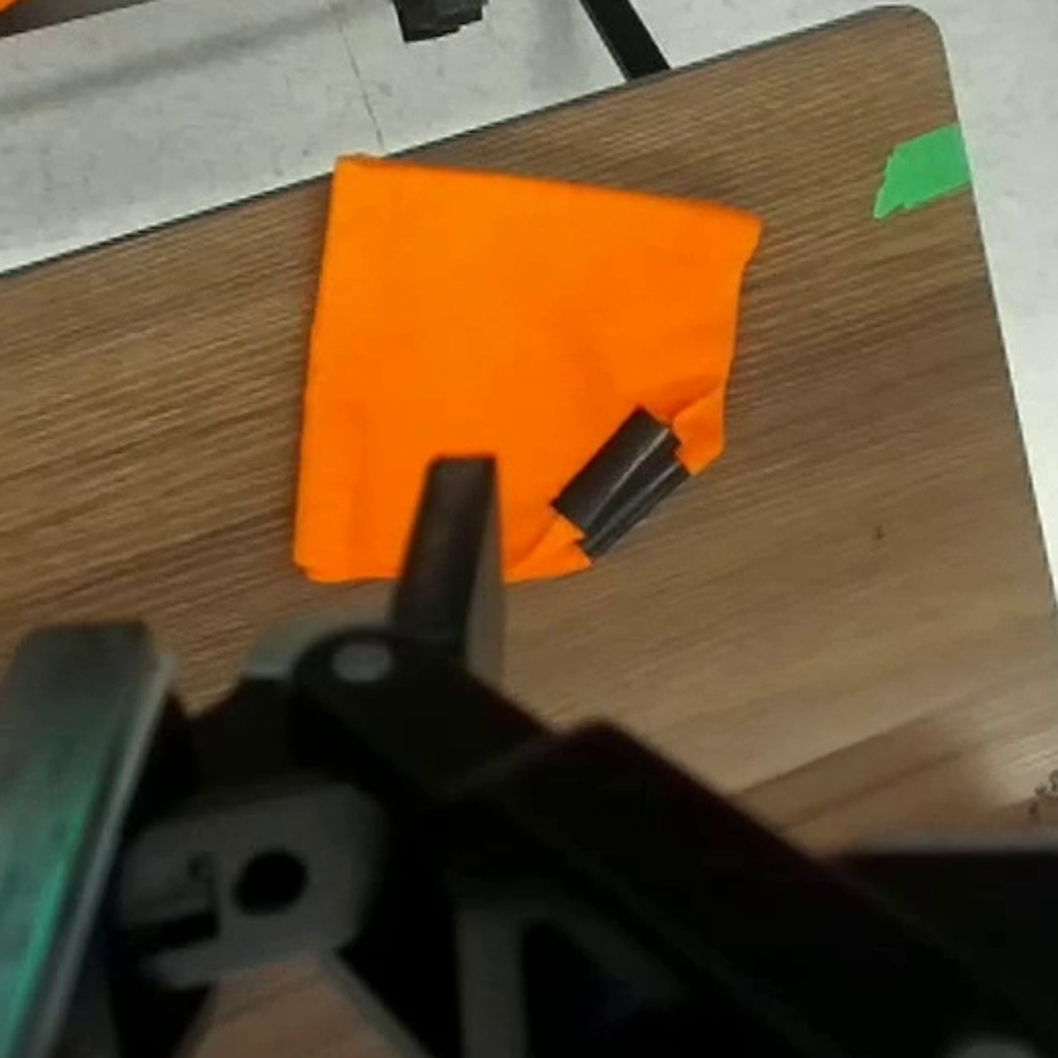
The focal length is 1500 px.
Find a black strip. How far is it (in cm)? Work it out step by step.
Pixel: (619, 481)
Opposite edges: (576, 529), (673, 432)
Apparent span = √((673 - 576)² + (529 - 432)²) = 137 px
Physical span ≈ 5.1 cm
Distance = focal length × physical span / apparent span = 1500 × 5.1 / 137 = 55.8 cm
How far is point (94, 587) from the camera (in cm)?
53.0
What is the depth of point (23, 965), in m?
0.08
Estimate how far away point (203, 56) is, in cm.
113.7
